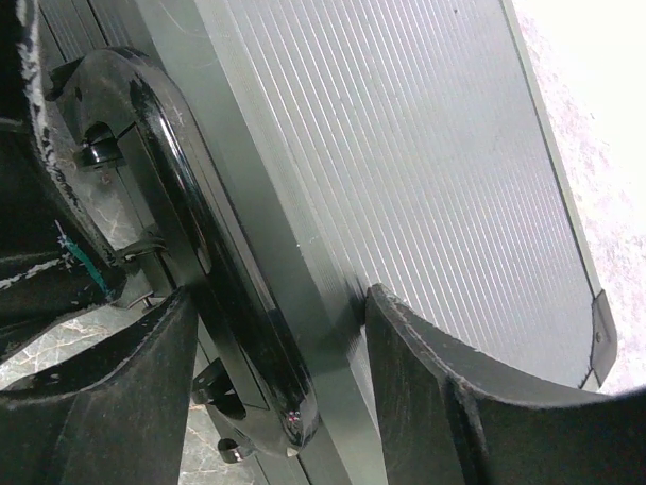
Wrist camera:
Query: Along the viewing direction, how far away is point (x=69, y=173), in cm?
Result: 18.3 cm
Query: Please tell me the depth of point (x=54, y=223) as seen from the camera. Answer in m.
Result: 0.110 m
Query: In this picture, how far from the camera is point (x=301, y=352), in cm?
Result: 14.0 cm
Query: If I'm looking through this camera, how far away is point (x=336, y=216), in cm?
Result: 14.8 cm
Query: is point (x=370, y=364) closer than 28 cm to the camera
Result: Yes
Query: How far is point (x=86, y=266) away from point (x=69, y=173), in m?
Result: 0.076 m
